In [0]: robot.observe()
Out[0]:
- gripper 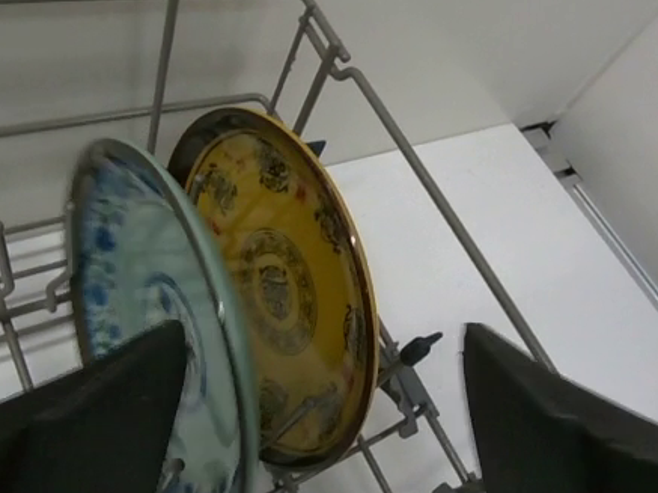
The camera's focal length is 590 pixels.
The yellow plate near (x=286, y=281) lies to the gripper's left.
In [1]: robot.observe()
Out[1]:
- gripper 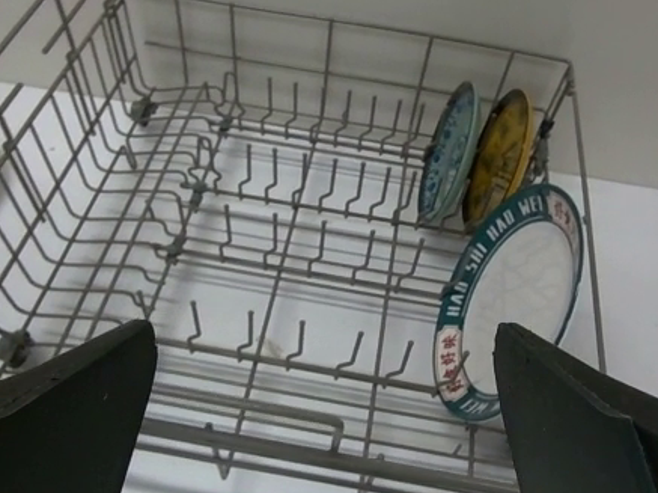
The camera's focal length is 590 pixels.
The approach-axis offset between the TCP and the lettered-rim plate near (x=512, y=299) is 0.21 meters.
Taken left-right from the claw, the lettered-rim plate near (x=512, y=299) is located 0.15 meters to the right.
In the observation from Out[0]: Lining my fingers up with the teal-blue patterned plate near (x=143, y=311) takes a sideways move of 0.07 meters to the left.
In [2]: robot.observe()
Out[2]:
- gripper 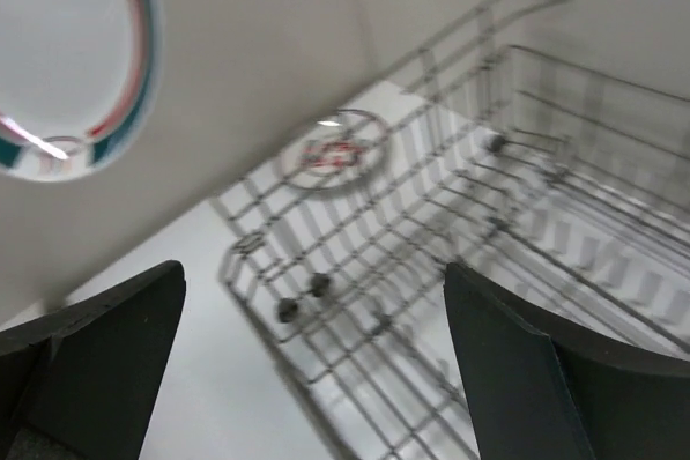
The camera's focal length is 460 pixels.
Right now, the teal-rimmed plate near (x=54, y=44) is 0.27 meters from the gripper tips.
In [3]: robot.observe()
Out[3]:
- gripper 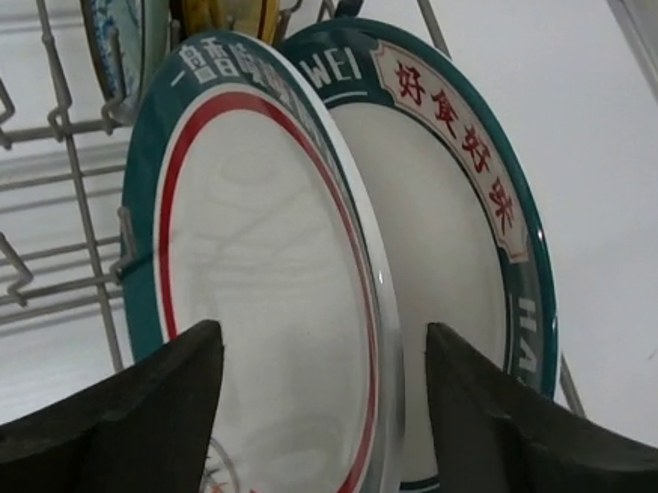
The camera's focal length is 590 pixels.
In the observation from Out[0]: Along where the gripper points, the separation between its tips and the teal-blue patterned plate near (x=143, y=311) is 0.05 meters.
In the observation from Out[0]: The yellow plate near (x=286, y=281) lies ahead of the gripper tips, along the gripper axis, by 0.07 meters.
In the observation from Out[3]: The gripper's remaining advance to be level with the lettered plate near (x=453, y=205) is 0.05 meters.
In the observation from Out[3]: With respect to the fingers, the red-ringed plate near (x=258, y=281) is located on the left.
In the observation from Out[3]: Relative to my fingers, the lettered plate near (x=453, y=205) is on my right.
